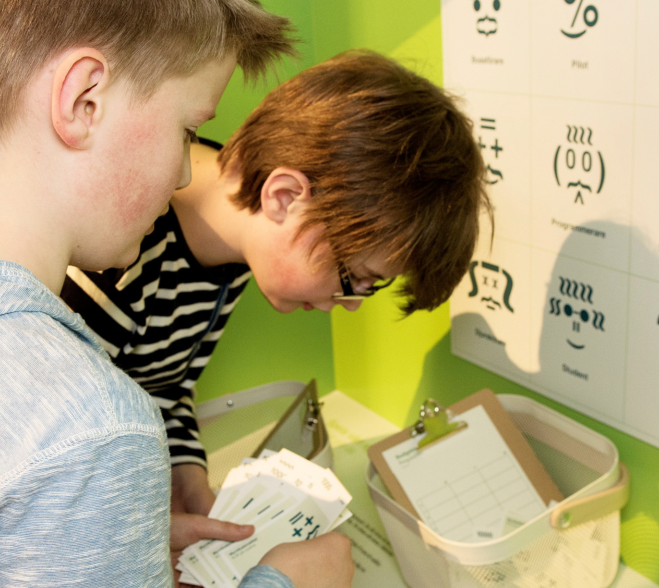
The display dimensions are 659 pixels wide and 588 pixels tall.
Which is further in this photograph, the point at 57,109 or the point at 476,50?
the point at 476,50

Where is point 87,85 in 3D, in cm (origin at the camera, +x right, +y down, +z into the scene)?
(-15, -13, 48)

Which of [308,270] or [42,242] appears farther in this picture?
[308,270]

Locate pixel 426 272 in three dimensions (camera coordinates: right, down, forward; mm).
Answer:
(111, -24, 879)

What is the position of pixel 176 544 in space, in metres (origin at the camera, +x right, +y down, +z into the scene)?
(-0.17, 0.28, 0.89)

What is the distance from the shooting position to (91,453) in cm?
43

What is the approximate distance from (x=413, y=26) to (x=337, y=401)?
0.69 meters

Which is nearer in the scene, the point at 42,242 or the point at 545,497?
the point at 42,242

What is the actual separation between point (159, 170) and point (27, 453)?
0.69 ft

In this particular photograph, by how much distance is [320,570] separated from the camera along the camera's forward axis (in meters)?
0.74

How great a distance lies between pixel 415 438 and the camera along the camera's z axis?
97 cm

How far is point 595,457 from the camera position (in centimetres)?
96

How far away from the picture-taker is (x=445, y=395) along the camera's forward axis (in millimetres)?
1234

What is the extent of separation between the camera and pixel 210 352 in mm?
1139

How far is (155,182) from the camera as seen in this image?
544 millimetres

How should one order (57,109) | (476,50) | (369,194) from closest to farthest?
(57,109) → (369,194) → (476,50)

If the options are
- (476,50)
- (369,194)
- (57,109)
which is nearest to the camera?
(57,109)

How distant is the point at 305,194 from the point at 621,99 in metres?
0.35

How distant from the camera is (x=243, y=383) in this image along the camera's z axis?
4.54 feet

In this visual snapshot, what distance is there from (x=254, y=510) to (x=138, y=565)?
1.43ft

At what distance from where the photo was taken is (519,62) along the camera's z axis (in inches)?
36.7

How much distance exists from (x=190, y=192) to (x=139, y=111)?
1.50 ft

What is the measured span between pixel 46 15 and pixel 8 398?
9.0 inches
